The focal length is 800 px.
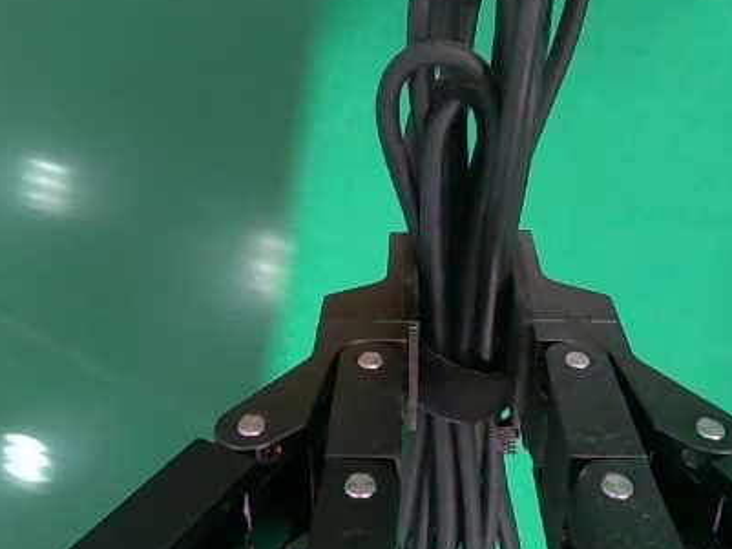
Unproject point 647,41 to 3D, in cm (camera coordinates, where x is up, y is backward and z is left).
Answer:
(9.8, -32.1, -11.8)

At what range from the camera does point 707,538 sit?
0.102m

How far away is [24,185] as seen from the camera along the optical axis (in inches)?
21.33

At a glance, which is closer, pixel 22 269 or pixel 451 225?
pixel 451 225

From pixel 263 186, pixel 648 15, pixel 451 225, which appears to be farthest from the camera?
pixel 263 186

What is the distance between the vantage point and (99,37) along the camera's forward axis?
0.484 metres

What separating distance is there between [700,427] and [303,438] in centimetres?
5.4

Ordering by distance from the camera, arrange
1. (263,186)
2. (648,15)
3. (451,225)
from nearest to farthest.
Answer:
(451,225) < (648,15) < (263,186)

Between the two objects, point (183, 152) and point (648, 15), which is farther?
point (183, 152)

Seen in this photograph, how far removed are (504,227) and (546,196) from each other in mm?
224

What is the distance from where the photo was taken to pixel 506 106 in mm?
134

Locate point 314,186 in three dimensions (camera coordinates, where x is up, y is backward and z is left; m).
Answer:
(0.047, -0.422, 0.026)

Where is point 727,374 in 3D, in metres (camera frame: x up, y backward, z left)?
(-0.042, -0.325, -0.152)

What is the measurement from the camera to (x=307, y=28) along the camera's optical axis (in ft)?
1.341

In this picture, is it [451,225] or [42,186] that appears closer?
[451,225]

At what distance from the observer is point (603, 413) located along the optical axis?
107mm

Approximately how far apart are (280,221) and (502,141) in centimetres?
31.0

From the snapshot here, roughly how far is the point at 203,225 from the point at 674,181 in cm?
26.4

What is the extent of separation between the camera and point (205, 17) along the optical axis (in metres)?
0.441

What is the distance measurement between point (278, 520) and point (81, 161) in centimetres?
44.6

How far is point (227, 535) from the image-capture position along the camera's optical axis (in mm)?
100

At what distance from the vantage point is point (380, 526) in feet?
0.298

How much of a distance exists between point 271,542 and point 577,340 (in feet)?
0.183
